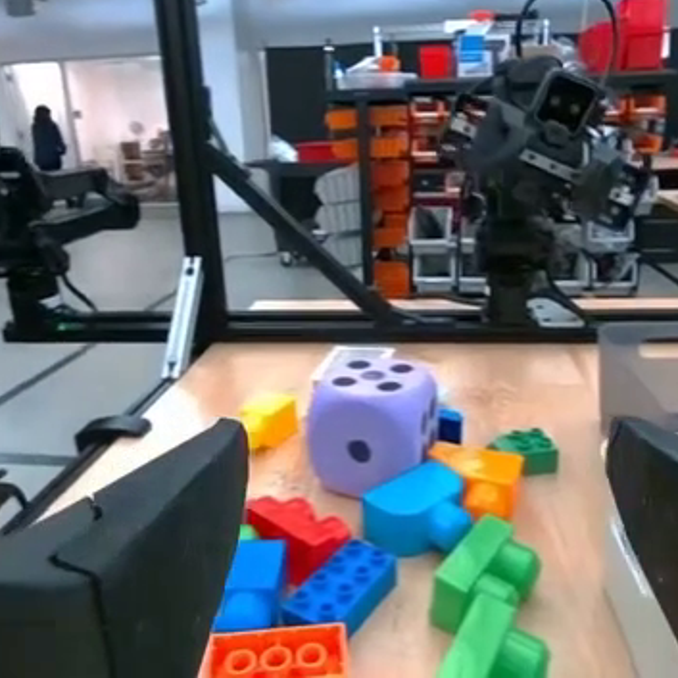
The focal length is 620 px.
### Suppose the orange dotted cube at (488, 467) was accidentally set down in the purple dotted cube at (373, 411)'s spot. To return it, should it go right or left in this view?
right

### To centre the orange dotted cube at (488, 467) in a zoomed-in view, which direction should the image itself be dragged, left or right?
left

